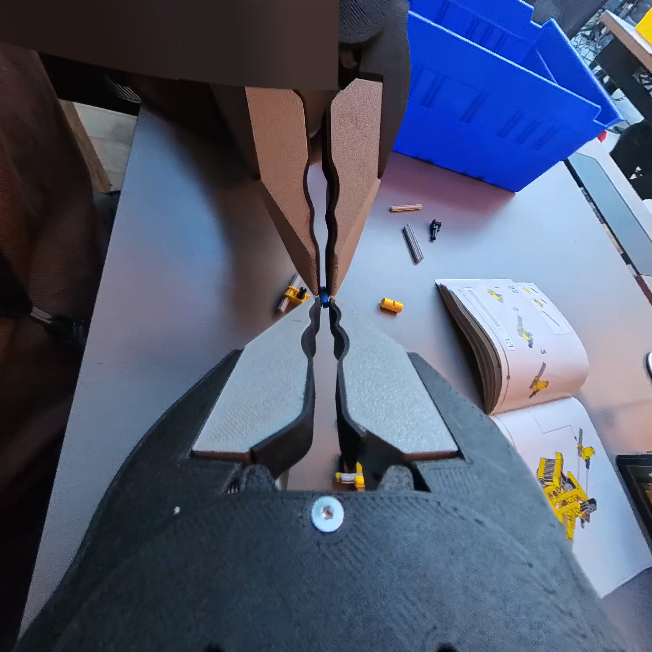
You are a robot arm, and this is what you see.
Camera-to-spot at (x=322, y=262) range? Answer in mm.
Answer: 220 millimeters
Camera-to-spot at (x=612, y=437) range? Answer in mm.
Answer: 237 millimeters
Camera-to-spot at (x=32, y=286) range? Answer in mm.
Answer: 174 millimeters
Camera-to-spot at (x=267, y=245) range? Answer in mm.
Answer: 207 millimeters
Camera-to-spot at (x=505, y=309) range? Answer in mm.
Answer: 226 millimeters
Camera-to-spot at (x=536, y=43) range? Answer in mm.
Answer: 364 millimeters
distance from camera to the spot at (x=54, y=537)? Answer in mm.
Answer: 116 millimeters
